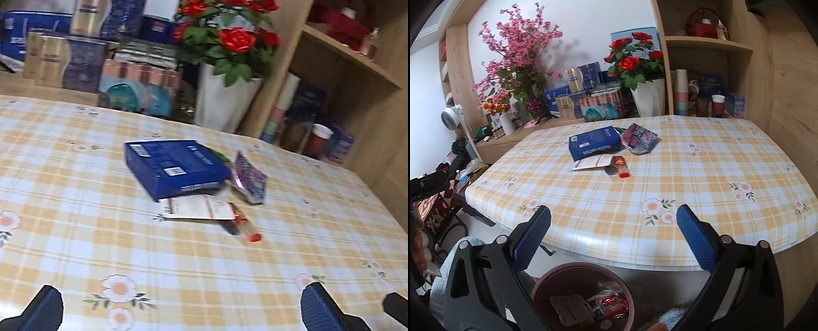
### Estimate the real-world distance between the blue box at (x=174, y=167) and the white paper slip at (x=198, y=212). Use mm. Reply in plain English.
About 86 mm, straight-line.

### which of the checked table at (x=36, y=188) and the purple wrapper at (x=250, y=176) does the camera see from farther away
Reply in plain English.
The purple wrapper, by depth.

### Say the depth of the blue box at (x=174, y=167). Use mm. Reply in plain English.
Around 472 mm.

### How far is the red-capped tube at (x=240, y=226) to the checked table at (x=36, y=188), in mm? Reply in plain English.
Approximately 317 mm.

